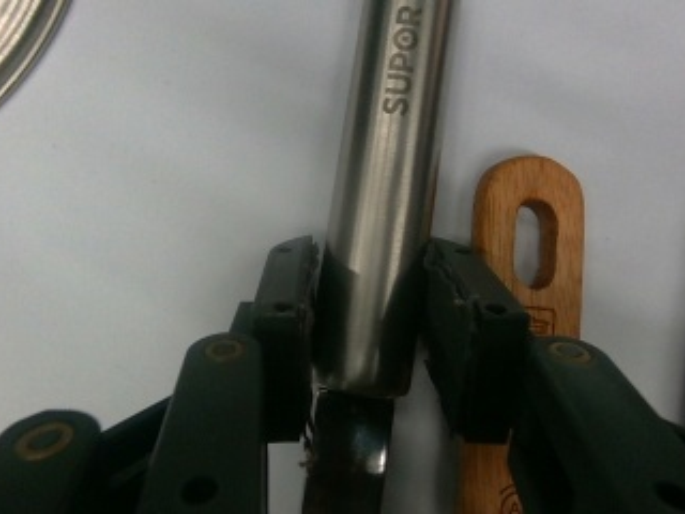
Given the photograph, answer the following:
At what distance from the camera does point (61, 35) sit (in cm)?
11.2

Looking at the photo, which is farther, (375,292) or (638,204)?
(638,204)

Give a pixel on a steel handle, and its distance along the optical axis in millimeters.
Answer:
(388, 161), 88 millimeters

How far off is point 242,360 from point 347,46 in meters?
0.084

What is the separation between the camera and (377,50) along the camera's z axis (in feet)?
0.296

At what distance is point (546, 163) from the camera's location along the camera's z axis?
0.108 metres

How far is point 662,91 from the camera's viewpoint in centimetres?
11.7

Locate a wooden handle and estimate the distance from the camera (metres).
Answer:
(525, 247), 0.114 metres

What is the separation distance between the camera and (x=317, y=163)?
0.113m

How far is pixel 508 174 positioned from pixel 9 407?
130mm

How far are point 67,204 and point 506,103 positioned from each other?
0.110 meters

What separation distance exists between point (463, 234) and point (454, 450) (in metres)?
0.052

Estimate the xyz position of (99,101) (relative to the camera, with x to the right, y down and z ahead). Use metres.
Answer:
(-0.060, -0.038, 0.112)

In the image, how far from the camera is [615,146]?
0.116 m

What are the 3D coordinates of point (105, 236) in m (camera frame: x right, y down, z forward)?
(-0.058, -0.005, 0.110)

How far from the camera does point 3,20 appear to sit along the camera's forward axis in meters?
0.109

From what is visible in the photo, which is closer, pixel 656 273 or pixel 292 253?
pixel 292 253

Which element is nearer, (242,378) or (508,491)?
(242,378)

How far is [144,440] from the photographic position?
6.6cm
